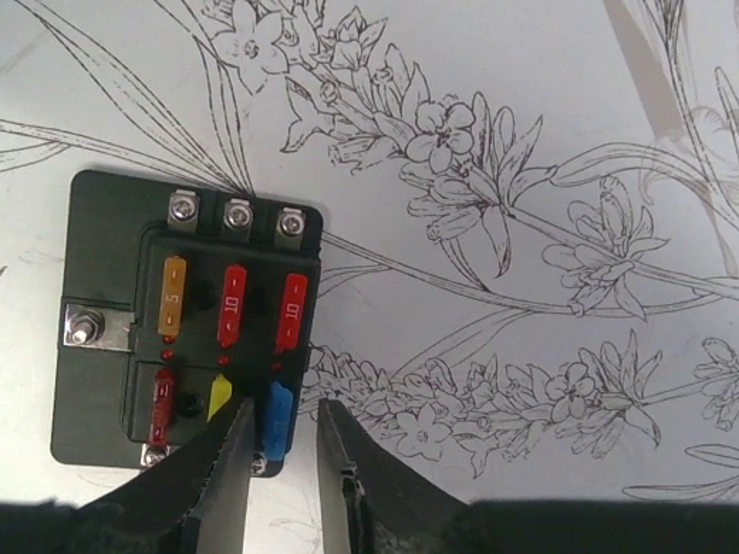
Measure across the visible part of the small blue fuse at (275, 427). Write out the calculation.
Actual span ~ 2.2 cm
Endpoints: (270, 460), (282, 386)
Apparent span = sqrt((282 - 270)**2 + (460 - 386)**2) = 75 px
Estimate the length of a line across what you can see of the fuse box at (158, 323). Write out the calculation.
Actual span ~ 7.0 cm
Endpoints: (59, 315), (308, 337)
Apparent span = sqrt((308 - 59)**2 + (337 - 315)**2) = 250 px
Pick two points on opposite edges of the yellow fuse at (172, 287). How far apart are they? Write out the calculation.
Actual span ~ 2.1 cm
Endpoints: (168, 335), (176, 256)
Apparent span = sqrt((176 - 168)**2 + (335 - 256)**2) = 79 px
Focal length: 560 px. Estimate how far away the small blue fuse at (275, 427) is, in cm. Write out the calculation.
Distance = focal length * actual span / apparent span = 560 * 2.2 / 75 = 16.4 cm
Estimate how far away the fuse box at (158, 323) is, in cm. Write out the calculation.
Distance = focal length * actual span / apparent span = 560 * 7.0 / 250 = 15.7 cm
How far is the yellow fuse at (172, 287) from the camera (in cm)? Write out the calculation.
Distance = focal length * actual span / apparent span = 560 * 2.1 / 79 = 14.9 cm
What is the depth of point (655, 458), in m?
0.21
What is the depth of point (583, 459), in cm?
20.6
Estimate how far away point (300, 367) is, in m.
0.15
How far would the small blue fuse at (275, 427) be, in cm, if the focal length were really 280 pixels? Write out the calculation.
Distance = focal length * actual span / apparent span = 280 * 2.2 / 75 = 8.2 cm
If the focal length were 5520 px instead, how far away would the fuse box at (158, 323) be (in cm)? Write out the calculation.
Distance = focal length * actual span / apparent span = 5520 * 7.0 / 250 = 154.6 cm
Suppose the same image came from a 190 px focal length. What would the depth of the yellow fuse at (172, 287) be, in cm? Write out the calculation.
Distance = focal length * actual span / apparent span = 190 * 2.1 / 79 = 5.1 cm
